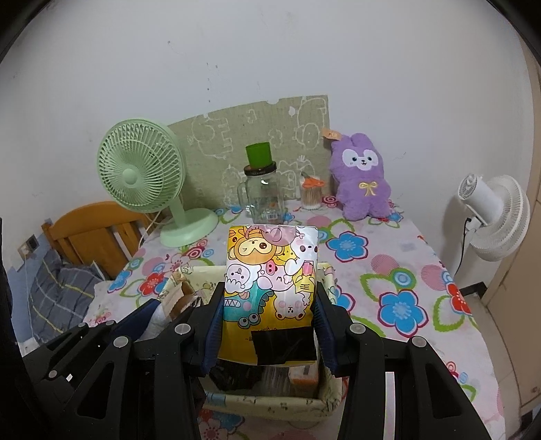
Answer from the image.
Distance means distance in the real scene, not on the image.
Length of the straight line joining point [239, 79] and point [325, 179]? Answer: About 35.8 cm, straight-line.
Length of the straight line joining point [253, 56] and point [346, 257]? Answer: About 51.4 cm, straight-line.
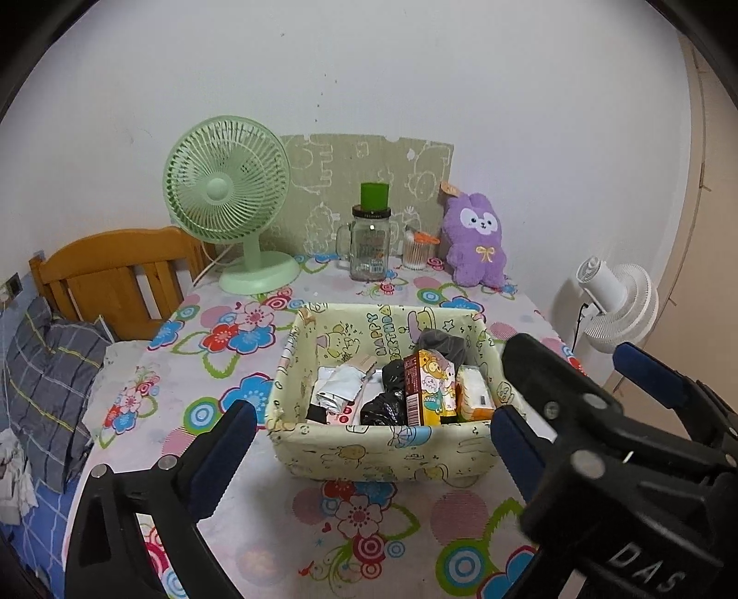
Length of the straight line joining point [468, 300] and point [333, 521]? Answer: About 43.6 cm, straight-line.
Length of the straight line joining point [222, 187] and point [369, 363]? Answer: About 32.3 cm, straight-line.
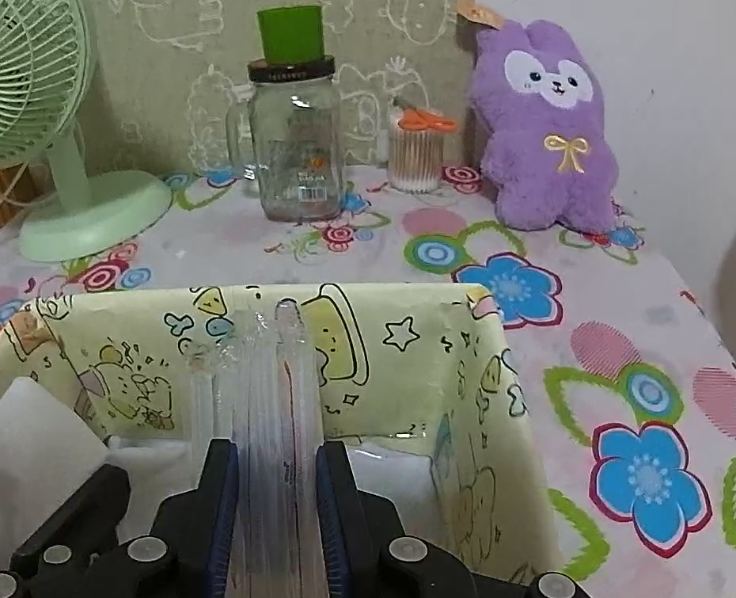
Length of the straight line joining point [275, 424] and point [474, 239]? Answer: About 29.7 cm, straight-line.
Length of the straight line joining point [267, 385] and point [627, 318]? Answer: About 28.2 cm, straight-line.
